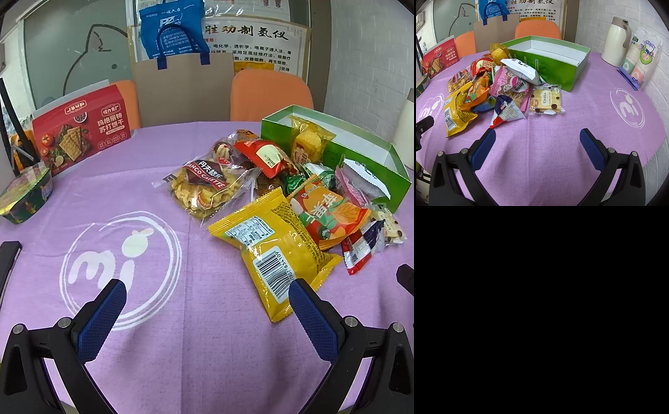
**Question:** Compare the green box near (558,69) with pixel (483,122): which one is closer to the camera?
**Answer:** pixel (483,122)

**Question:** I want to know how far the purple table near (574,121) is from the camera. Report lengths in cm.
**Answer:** 16.8 centimeters

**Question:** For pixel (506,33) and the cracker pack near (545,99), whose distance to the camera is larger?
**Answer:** pixel (506,33)

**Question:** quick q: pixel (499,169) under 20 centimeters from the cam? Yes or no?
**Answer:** yes

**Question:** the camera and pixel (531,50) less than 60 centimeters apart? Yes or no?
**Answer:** yes

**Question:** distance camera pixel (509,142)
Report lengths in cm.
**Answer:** 13.7 centimeters

